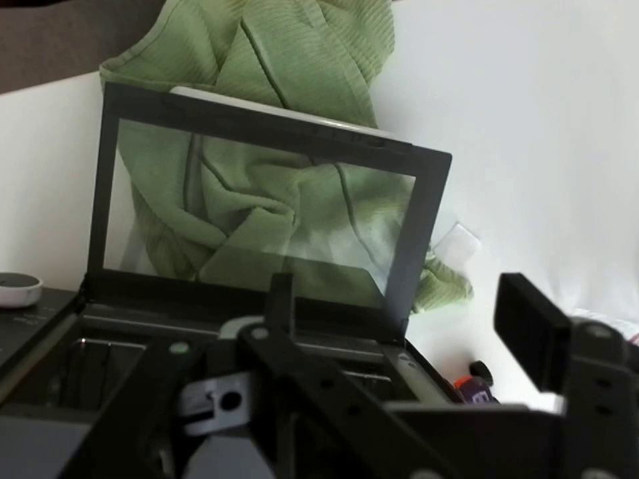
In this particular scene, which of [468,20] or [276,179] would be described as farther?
[468,20]

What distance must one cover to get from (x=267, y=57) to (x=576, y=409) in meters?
0.39

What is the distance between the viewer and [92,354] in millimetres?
360

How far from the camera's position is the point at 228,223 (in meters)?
0.41

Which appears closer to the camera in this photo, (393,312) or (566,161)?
(393,312)

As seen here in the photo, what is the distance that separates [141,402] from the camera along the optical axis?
0.307ft

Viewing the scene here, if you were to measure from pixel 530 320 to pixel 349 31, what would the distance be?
35.8 cm

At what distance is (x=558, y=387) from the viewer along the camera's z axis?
0.13 metres

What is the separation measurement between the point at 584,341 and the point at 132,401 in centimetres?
10.3

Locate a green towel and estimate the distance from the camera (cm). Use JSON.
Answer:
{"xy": [304, 46], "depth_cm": 41.9}

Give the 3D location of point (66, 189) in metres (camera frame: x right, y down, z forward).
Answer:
(-0.217, -0.043, 0.414)

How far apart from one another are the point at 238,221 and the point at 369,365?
0.16 m

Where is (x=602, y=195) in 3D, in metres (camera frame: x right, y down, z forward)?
(0.294, -0.046, 0.516)

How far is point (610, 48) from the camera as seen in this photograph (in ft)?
1.65

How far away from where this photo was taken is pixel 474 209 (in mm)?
490

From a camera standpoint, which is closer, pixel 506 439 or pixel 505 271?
pixel 506 439

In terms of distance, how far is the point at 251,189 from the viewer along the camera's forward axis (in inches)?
16.20

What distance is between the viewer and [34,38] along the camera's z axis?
1102mm
